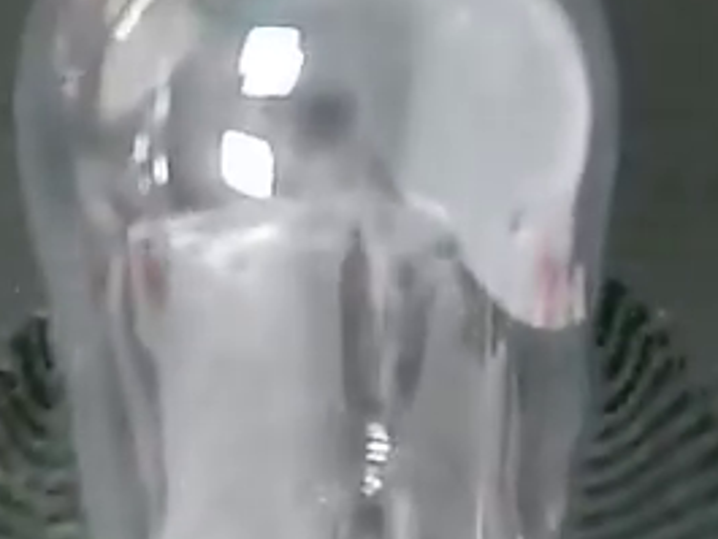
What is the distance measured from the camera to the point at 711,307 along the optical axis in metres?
0.202

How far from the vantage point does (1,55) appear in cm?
17.7

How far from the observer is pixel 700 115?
0.195 m

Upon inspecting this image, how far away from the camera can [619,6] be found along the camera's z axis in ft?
0.618

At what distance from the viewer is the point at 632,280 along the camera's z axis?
7.86 inches

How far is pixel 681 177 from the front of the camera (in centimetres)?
19.7
